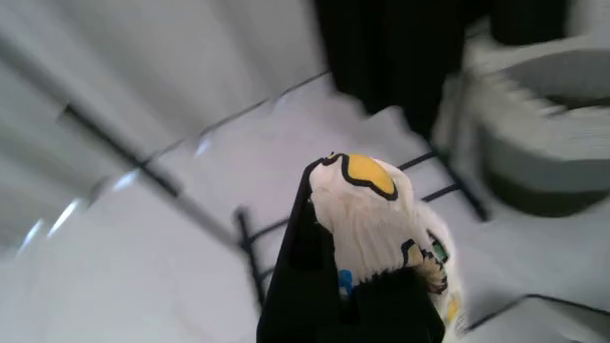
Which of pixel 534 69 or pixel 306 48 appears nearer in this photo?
pixel 534 69

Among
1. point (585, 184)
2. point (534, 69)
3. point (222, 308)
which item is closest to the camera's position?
point (585, 184)

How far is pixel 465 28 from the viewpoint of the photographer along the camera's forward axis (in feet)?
1.723

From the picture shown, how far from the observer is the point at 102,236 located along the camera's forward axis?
132.5 centimetres

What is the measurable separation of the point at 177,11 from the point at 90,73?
373 millimetres

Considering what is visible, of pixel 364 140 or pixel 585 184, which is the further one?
pixel 364 140

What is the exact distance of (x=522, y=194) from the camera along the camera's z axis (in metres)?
0.885

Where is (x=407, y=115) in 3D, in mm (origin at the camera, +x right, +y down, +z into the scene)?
(229, -125, 734)

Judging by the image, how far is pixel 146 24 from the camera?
1068 millimetres

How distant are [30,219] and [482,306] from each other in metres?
1.742

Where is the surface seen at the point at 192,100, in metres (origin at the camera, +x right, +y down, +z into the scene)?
(-0.463, -0.293, 1.346)

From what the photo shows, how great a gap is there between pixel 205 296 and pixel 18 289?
0.858 metres

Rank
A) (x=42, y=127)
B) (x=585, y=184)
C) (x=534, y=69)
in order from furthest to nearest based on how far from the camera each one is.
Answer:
(x=42, y=127)
(x=534, y=69)
(x=585, y=184)

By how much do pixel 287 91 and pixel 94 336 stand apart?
1.188m

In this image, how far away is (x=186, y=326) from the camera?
40.87 inches

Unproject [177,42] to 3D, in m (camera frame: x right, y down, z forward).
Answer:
(-0.448, -0.452, 1.147)

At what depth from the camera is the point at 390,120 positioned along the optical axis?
1261mm

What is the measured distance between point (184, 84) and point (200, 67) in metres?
0.100

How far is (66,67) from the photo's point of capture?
3.527ft

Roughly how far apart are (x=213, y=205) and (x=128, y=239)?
37.5 centimetres

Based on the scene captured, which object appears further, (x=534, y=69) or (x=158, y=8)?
(x=158, y=8)

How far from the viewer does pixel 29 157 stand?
1234 mm

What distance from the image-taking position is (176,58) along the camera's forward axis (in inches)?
46.85
